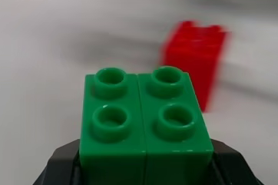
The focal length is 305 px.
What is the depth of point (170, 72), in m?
0.091
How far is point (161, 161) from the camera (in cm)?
7.4
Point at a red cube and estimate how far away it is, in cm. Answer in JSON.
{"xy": [193, 54], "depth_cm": 16.2}
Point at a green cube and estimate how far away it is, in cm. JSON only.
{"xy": [140, 138], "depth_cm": 7.6}
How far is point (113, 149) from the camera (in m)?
0.074
